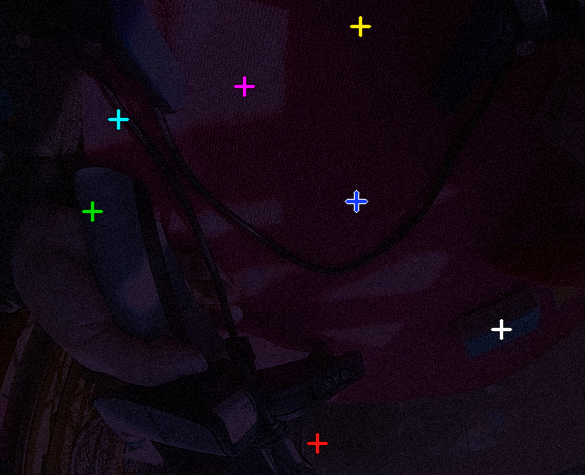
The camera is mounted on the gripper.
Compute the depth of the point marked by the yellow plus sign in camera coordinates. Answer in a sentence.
Looking through the camera, the point marked by the yellow plus sign is about 8.8 cm away.
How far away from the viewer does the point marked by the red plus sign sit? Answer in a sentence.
Measured from the camera, the point marked by the red plus sign is 139.8 cm away.
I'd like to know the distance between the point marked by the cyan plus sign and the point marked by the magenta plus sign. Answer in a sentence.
The distance from the point marked by the cyan plus sign to the point marked by the magenta plus sign is 6.8 cm.
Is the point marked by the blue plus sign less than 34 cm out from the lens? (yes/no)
Yes
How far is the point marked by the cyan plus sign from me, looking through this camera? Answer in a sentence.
From the look of it, the point marked by the cyan plus sign is 11.8 cm from the camera.
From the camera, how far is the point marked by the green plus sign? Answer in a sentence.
The range from the camera to the point marked by the green plus sign is 9.8 cm.
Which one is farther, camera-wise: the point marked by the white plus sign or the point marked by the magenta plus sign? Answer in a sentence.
Of the point marked by the white plus sign and the point marked by the magenta plus sign, the one with the larger depth is the point marked by the white plus sign.
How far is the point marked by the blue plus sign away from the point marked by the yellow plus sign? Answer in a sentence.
The point marked by the blue plus sign and the point marked by the yellow plus sign are 8.4 cm apart.
